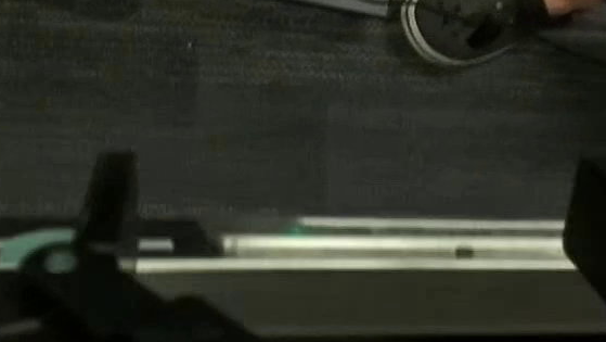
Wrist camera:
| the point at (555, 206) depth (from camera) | 112.6 cm |
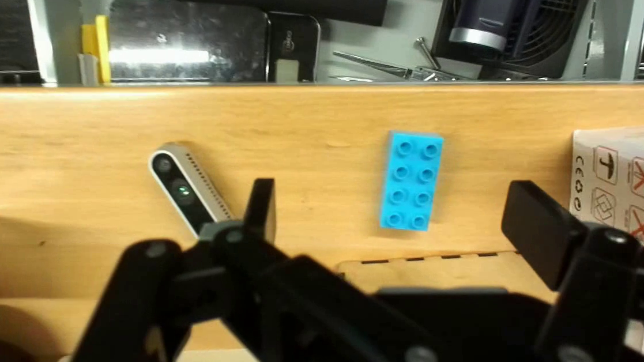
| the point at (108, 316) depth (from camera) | 8.3 cm |
